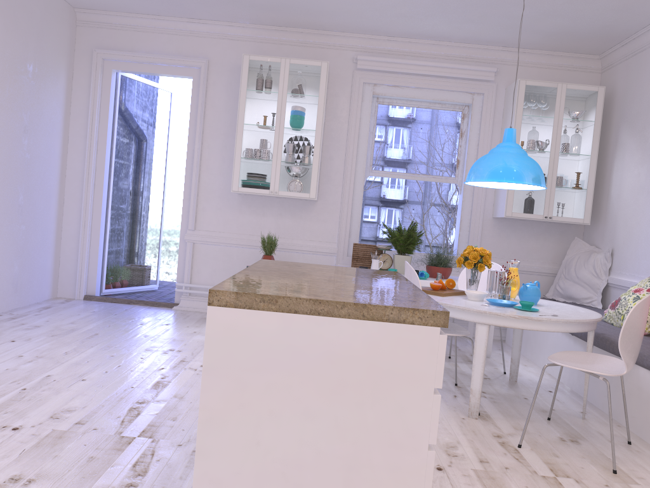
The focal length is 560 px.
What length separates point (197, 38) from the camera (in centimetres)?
571

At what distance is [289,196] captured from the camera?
212 inches

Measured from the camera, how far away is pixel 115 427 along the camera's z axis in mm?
2632

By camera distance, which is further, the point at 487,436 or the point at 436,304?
the point at 487,436

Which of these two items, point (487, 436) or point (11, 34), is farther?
point (11, 34)

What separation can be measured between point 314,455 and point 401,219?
25.4ft

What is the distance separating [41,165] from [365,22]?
10.9 ft

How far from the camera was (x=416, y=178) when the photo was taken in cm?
588

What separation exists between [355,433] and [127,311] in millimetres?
4399

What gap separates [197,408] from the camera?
9.77 ft

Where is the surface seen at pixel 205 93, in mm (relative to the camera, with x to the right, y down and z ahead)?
(-1211, -1526, 5696)

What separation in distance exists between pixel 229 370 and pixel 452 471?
1.43 meters

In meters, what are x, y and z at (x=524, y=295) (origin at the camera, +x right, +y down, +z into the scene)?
(1.29, 0.33, 3.64)

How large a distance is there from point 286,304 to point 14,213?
4291 mm

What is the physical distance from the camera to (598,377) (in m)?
2.75

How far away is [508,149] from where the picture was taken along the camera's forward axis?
12.7ft

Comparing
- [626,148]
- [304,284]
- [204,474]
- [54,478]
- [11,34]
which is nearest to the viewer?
[204,474]

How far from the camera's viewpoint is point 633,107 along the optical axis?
16.4 feet

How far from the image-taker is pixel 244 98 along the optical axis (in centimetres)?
534

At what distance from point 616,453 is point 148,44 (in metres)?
5.33

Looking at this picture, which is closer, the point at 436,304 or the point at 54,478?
the point at 436,304

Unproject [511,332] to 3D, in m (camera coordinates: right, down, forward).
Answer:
(1.81, 0.86, 5.44)

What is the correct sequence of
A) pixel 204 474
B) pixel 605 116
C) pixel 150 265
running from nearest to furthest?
pixel 204 474, pixel 605 116, pixel 150 265
